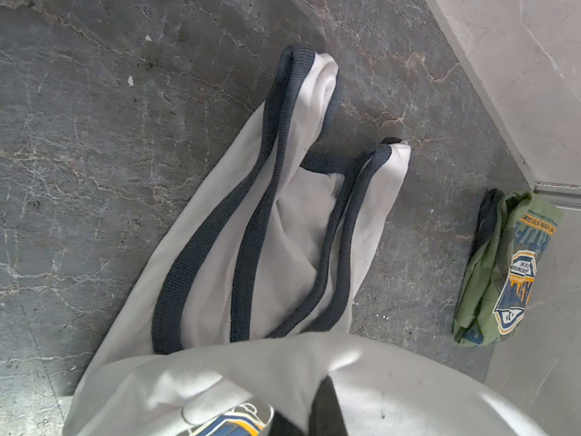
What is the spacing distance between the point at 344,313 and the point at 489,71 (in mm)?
347

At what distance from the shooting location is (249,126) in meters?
0.227

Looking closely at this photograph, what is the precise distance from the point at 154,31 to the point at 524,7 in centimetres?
35.8

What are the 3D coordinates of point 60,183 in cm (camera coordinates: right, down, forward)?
(-11.4, -1.6, 17.1)

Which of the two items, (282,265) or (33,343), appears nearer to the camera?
(33,343)

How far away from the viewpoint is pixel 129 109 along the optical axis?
184 millimetres

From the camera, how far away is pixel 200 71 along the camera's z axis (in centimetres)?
20.3

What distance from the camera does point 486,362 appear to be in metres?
0.566

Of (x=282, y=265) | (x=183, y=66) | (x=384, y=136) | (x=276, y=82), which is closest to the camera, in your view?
(x=183, y=66)

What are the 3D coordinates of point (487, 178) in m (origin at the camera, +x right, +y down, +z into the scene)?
(0.285, -0.054, 0.461)

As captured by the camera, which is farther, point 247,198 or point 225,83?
point 247,198

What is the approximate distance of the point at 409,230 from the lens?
0.359m

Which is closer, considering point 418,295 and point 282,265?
point 282,265

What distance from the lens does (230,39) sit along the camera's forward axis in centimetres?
21.1

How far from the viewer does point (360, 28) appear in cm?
27.4

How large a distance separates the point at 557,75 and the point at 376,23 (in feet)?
0.883

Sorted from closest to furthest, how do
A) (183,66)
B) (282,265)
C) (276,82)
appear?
(183,66), (276,82), (282,265)

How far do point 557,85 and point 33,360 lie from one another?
565 millimetres

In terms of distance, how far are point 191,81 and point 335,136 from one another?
122 millimetres

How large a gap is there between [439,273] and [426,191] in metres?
0.111

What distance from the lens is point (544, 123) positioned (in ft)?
1.530

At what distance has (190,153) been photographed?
0.206 m

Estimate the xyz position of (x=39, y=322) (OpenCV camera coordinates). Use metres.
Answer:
(-0.127, 0.049, 0.175)
